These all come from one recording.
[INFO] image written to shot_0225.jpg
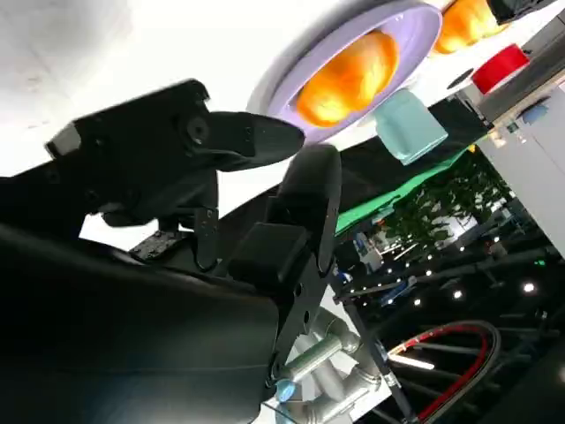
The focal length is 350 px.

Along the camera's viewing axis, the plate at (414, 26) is 1.0 feet out.
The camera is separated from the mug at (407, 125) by 1.7 feet.
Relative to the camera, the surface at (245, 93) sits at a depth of 0.9 feet.
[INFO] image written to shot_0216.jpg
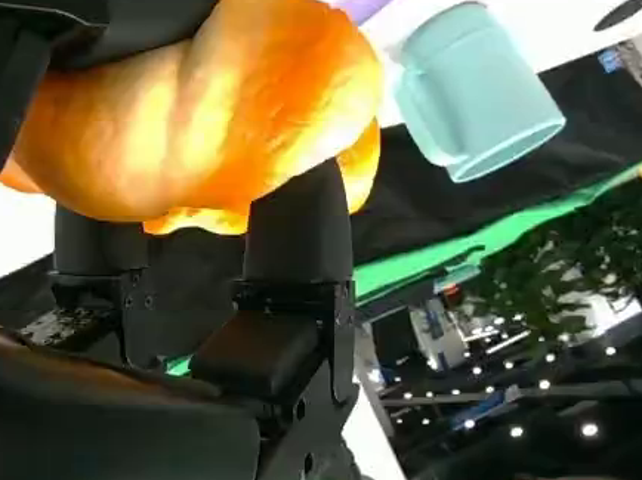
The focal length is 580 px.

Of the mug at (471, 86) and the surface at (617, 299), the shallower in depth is the mug at (471, 86).
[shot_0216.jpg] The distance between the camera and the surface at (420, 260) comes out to 3.2 feet.
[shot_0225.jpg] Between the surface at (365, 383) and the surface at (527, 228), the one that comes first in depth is the surface at (365, 383).
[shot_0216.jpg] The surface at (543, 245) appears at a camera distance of 14.4 feet.
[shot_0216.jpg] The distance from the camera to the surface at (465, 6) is 1.3 feet.
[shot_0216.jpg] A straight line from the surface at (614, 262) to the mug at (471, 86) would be 14.1 feet long.
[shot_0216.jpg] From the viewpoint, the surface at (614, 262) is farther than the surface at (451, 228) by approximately 10.8 feet.
